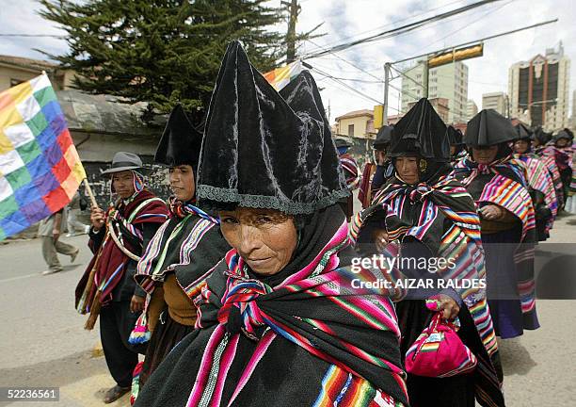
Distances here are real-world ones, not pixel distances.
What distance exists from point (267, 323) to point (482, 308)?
6.44ft

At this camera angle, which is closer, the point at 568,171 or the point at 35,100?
the point at 35,100

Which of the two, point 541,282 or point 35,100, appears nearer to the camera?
point 35,100

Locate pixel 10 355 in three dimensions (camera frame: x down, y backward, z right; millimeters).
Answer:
(1556, -4172, -2837)

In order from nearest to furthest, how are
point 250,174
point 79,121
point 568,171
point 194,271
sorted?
point 250,174, point 194,271, point 568,171, point 79,121

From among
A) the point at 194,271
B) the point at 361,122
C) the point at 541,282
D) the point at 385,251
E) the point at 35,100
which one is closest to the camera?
the point at 194,271

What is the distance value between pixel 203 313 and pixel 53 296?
5706 mm

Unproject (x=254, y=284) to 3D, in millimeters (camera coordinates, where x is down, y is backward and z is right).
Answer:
(256, -1279, -105)

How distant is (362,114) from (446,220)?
144ft

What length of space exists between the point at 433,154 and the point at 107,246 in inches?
107

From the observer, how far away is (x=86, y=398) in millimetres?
3404

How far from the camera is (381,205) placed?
303cm

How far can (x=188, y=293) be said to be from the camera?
2.27 meters

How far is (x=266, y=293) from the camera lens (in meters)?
1.26

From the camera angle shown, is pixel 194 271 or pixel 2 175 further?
pixel 2 175

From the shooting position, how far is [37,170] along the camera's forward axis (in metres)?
3.42

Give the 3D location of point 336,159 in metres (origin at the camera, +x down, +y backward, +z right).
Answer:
(-0.15, -1.37, 0.16)

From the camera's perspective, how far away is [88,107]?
14305mm

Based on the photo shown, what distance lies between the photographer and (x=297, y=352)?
4.02 feet

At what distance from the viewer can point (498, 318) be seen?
358cm

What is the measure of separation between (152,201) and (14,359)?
231 cm

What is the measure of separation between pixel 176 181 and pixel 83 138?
12.2m

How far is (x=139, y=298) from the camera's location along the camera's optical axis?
3008 mm
